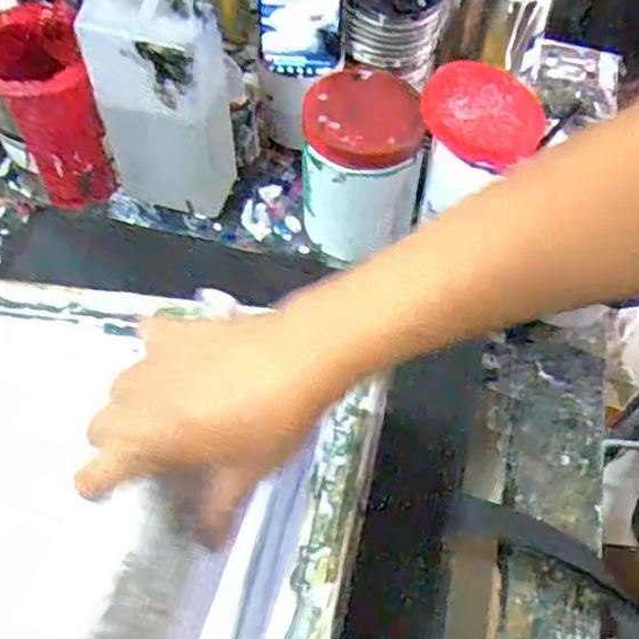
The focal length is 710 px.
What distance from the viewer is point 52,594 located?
48.7 cm

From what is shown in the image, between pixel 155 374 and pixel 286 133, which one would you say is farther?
pixel 286 133

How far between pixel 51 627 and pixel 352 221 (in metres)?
0.377

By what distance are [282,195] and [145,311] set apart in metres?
0.224

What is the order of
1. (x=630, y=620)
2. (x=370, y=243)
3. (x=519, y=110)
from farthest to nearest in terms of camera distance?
(x=370, y=243) → (x=519, y=110) → (x=630, y=620)

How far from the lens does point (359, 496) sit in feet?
1.444

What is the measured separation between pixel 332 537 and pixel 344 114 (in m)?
0.327

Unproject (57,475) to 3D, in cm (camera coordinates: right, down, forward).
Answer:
(-19.1, 11.4, 53.6)

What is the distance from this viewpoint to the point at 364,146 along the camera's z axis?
555mm

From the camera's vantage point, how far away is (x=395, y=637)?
51.3cm

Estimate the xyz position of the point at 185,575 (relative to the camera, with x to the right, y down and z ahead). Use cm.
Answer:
(-6.9, 13.2, 37.6)

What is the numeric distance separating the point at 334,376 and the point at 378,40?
461 mm

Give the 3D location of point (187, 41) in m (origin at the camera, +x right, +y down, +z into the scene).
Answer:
(-0.097, -0.208, 0.535)

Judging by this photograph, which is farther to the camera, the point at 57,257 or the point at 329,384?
the point at 57,257

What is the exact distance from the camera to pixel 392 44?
0.685 meters

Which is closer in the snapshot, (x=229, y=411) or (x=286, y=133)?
(x=229, y=411)

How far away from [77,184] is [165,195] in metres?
0.079

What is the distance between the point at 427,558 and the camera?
0.538 metres

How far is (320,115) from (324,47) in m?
0.157

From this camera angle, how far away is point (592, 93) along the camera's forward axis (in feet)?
2.730

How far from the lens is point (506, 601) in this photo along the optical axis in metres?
0.526

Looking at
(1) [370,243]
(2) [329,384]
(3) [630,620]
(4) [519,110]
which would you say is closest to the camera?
(2) [329,384]

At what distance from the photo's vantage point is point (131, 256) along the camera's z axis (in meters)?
0.690
